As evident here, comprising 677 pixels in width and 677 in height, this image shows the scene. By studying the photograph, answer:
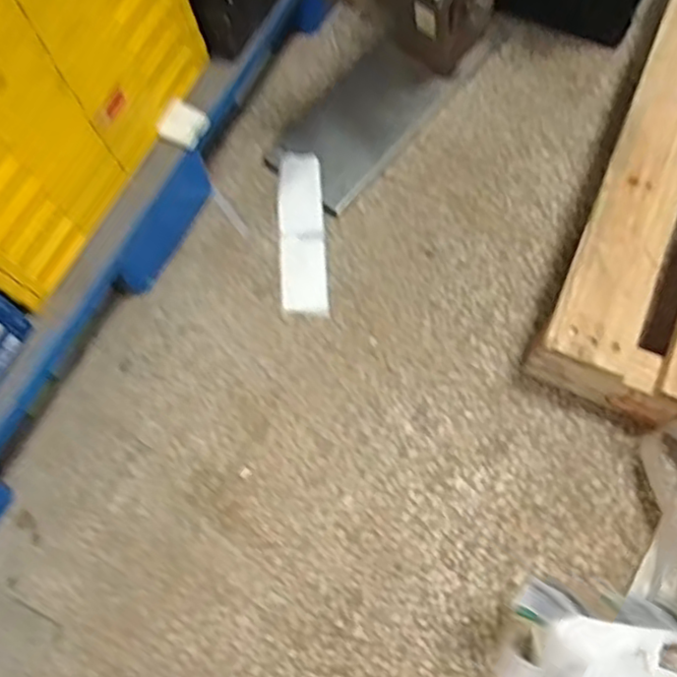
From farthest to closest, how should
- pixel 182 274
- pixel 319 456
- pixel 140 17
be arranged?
pixel 182 274 > pixel 319 456 > pixel 140 17

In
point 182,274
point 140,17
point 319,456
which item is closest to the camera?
point 140,17

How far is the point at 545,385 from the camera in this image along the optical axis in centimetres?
89.5

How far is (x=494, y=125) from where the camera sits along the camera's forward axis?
3.305 feet

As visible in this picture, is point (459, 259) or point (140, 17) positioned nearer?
point (140, 17)

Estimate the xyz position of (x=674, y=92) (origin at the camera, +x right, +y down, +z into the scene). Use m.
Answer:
(0.431, -0.316, 0.899)

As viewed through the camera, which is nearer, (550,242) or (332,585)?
(332,585)

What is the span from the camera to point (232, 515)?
854mm

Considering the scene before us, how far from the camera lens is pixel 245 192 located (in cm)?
99.2

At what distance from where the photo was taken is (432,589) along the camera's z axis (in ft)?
2.699

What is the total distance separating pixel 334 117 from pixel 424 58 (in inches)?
6.12

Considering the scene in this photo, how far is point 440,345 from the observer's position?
0.916m

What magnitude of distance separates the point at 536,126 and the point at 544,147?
34 mm

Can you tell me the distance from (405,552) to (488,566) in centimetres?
9.8

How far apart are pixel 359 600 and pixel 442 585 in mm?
99

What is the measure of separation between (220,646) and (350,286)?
0.472 m

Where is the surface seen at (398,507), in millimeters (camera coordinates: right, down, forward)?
(72, 205, 852)

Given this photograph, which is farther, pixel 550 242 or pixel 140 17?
pixel 550 242

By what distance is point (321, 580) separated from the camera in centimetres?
83.0

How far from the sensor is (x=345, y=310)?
93.5 cm

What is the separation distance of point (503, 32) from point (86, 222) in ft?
2.226

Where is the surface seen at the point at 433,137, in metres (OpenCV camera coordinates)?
(0.136, -0.288, 1.003)

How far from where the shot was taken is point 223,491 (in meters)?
0.866
